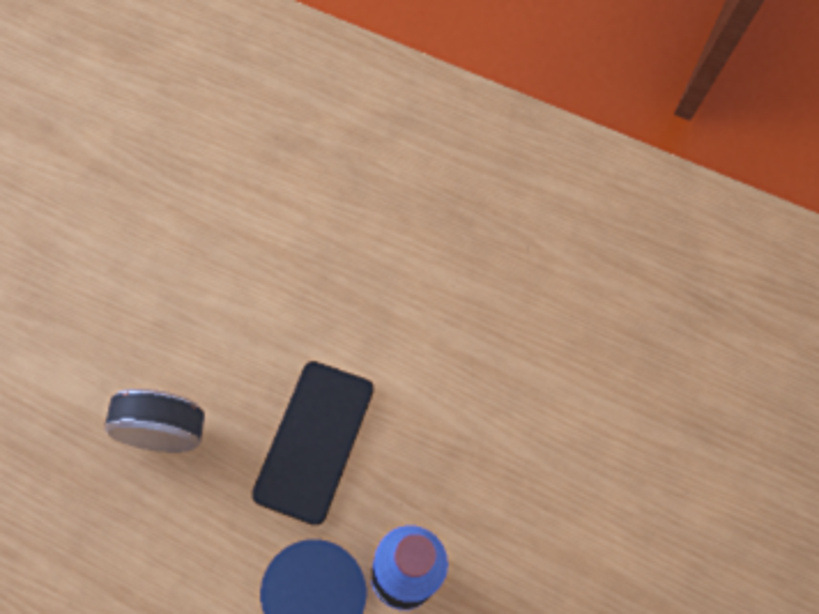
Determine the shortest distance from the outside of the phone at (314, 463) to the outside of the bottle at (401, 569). 57 millimetres.
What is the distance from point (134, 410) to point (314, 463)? 171 millimetres.
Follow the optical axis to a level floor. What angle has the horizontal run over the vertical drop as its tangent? 26 deg.
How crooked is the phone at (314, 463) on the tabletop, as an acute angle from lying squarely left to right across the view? 71 deg.
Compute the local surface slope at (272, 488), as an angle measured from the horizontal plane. 0 deg.
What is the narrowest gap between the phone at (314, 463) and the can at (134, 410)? 61 millimetres.
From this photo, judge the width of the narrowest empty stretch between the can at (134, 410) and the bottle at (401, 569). 184 millimetres.
